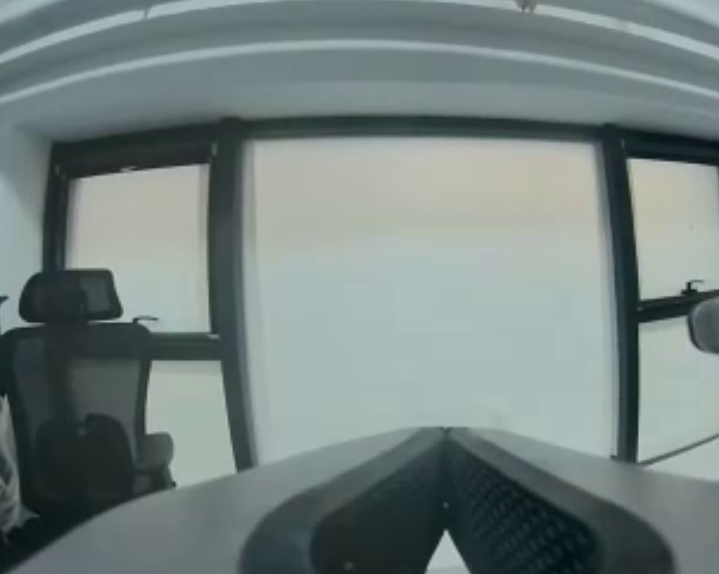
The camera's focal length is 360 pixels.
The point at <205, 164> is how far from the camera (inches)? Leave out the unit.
58.0

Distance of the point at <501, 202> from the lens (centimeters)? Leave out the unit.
144.0

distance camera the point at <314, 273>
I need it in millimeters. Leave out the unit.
1494

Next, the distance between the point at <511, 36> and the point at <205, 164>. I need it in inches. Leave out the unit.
53.4

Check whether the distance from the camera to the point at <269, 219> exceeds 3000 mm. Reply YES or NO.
NO

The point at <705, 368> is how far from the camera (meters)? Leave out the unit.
1.385

